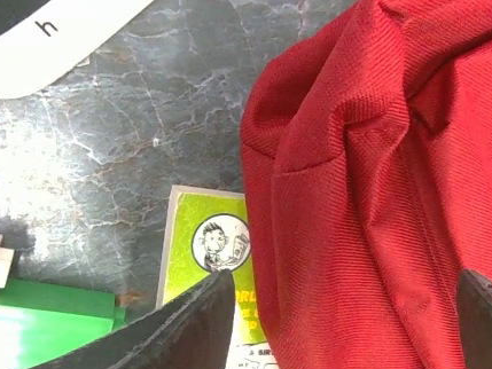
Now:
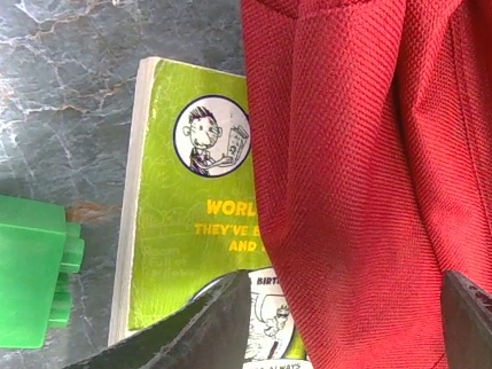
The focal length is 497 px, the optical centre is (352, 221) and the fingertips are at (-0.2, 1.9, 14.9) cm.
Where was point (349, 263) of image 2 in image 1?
[326, 340]
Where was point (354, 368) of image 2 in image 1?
out of view
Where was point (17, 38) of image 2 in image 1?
[87, 176]
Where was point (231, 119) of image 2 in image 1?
[235, 230]
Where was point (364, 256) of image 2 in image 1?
[341, 333]
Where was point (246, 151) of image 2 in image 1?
[247, 253]
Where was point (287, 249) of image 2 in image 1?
[279, 327]
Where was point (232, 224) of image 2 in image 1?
[237, 307]
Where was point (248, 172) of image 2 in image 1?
[248, 269]
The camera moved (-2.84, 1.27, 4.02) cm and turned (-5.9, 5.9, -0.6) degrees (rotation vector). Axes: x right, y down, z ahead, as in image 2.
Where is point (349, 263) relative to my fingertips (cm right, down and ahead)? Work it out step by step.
In image 1: (326, 340)
Lens distortion: small
Without the rotation = (326, 340) rotated by (5.9, -5.9, 0.6) degrees = (274, 287)
Disparity in x = 274 − 349 = -75 px
Pixels from centre = 274 − 352 = -78 px
Depth = (focal length × move right − pixels from centre × move ahead) ÷ disparity = (497 × (-2.84) − (-78) × 4.02) ÷ (-75) = (-1411.48 − (-313.56)) ÷ (-75) = -1097.92 ÷ (-75) = 14.6 cm
Right of the camera = (x − centre x) × depth ÷ focal length = (349 − 352) × 14.6 ÷ 497 = -0.1 cm
Down from the camera = (y − centre y) × depth ÷ focal length = (263 − 221) × 14.6 ÷ 497 = 1.2 cm
From the fingertips = (right, down, depth) − fingertips = (-0.1, 1.2, 14.6) − (-0.2, 1.9, 14.9) = (0.1, -0.7, -0.3) cm
Between the fingers? yes
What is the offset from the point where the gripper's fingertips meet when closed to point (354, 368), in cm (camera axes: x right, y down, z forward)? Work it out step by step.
In image 1: out of view, so can't triangulate
Depth ≈ 16.6 cm
Right of the camera = (x − centre x) × depth ÷ focal length = (354 − 352) × 16.6 ÷ 497 = 0.1 cm
Down from the camera = (y − centre y) × depth ÷ focal length = (368 − 221) × 16.6 ÷ 497 = 4.9 cm
From the fingertips = (right, down, depth) − fingertips = (0.1, 4.9, 16.6) − (-0.2, 1.9, 14.9) = (0.3, 3.0, 1.7) cm
Between the fingers? no
